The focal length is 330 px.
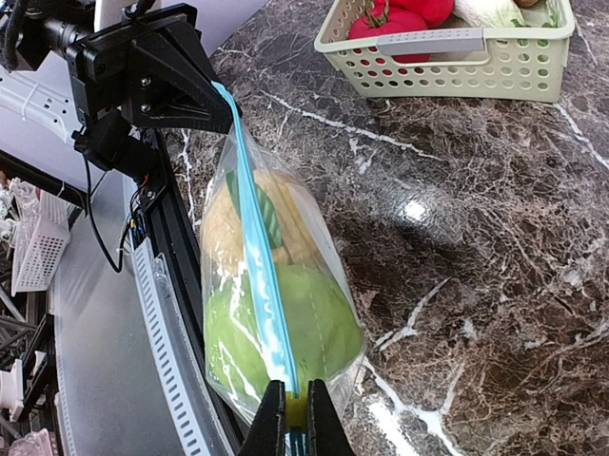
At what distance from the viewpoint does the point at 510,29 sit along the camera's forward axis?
149 millimetres

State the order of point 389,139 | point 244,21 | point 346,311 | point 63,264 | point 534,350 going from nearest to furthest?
point 346,311, point 534,350, point 389,139, point 244,21, point 63,264

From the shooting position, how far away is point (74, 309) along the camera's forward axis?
1.772 ft

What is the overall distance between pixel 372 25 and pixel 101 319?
54.9cm

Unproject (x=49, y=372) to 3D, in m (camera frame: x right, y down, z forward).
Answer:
(-0.549, 0.321, 0.532)

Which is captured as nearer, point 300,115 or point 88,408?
point 300,115

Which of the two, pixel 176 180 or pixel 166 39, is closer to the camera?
pixel 166 39

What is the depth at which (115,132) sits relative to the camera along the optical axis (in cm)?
42.4

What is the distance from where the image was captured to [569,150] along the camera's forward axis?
0.591ft

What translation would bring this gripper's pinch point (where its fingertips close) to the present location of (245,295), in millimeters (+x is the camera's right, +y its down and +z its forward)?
(-21, -25, 34)

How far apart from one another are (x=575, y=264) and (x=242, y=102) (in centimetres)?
43.1

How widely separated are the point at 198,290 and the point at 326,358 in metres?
0.262

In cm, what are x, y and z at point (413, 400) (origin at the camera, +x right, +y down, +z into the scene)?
(8.0, 11.7, 19.1)

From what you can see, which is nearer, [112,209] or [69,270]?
[112,209]

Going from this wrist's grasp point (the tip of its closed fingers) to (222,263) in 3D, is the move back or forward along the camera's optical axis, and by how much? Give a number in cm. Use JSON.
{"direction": "forward", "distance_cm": 4.9}

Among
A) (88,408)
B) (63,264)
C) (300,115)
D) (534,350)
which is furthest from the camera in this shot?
(63,264)

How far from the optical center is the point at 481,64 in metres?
0.193

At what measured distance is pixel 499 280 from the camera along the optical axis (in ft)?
0.616

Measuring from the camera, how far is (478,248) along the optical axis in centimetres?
20.3

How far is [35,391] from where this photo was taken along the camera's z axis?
1.832ft

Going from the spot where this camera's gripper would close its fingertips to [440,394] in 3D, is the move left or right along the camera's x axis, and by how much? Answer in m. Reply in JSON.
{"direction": "right", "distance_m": 0.095}

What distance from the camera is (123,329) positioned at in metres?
0.408

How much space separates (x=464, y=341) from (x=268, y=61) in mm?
442

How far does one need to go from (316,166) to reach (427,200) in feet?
0.388

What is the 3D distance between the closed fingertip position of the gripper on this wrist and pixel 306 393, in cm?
0.4

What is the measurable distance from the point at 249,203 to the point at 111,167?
43.0 centimetres

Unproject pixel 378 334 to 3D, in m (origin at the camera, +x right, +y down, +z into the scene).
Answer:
(0.060, 0.077, 0.223)
